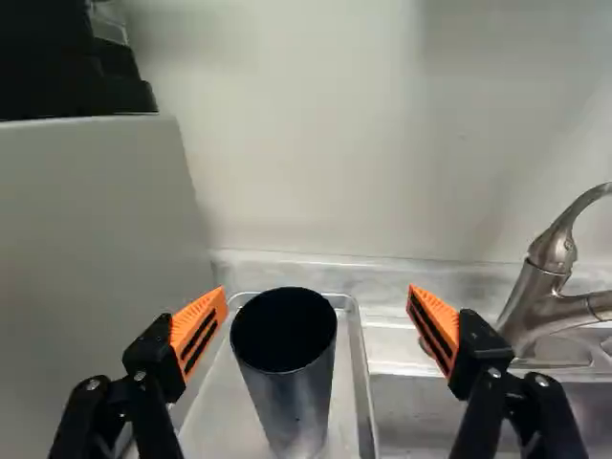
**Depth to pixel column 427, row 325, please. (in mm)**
Approx. 146 mm

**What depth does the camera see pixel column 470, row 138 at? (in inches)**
Approx. 12.9 in

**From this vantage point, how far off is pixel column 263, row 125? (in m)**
Approx. 0.343 m

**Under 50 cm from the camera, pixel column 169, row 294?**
Yes

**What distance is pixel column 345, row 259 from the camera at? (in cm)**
Approx. 42.3 cm

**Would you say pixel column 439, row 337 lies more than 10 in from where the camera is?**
No

